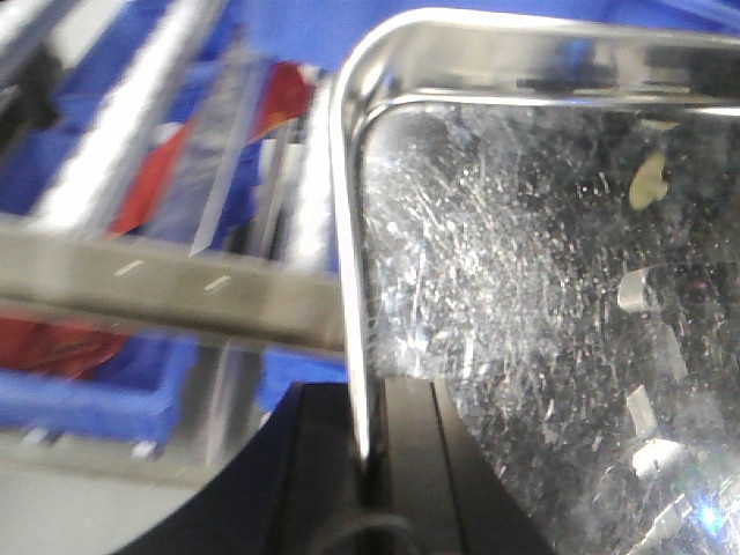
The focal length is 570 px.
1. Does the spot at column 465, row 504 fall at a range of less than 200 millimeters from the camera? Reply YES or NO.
YES
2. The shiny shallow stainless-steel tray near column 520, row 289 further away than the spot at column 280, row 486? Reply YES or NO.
YES
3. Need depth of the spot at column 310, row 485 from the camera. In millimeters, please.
Depth: 82 millimeters.
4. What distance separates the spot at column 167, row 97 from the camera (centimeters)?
Estimated at 52.6 centimeters.
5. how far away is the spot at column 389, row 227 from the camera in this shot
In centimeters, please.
Somewhere near 15.3 centimeters.
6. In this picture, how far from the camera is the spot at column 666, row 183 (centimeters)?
Looks like 17.0 centimeters.
